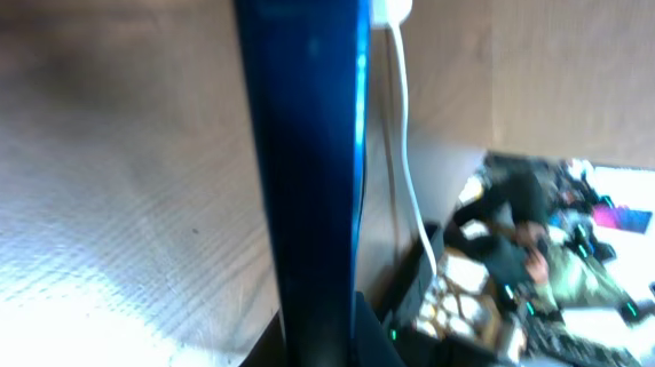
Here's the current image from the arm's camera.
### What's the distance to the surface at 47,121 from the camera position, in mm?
The surface at 47,121 sits 168 millimeters from the camera.

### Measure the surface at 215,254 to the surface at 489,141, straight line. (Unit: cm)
The direct distance between the surface at 215,254 and the surface at 489,141 works out to 71.1 centimeters.

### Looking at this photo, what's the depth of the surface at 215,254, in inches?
The distance between the lens and the surface at 215,254 is 10.2 inches.

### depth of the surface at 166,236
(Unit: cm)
In camera coordinates, the surface at 166,236 has a depth of 22.7 centimeters.

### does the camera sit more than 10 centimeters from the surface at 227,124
Yes

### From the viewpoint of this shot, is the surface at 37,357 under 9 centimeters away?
No

